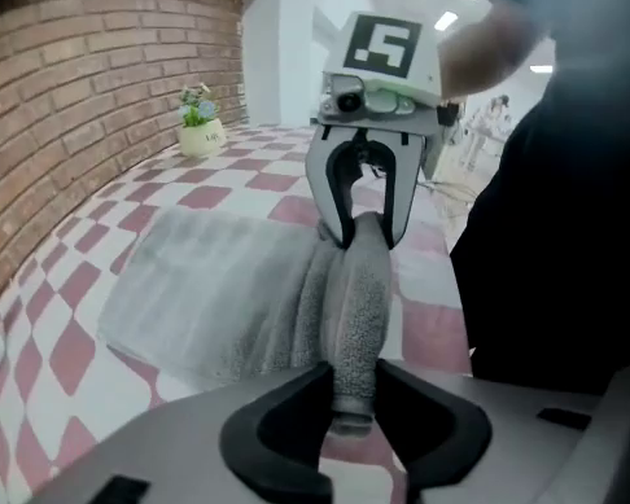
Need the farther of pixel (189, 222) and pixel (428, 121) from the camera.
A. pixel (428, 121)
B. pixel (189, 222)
B. pixel (189, 222)
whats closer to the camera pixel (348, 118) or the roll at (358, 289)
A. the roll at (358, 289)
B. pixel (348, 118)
A. the roll at (358, 289)
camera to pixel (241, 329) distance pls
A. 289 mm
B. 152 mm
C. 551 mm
B. 152 mm
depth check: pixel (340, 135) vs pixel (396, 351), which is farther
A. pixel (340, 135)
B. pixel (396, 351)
A. pixel (340, 135)
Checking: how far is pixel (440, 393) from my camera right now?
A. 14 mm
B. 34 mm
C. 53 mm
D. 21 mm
C. 53 mm
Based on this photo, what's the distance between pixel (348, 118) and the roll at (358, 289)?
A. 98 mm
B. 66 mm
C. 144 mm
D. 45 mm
C. 144 mm
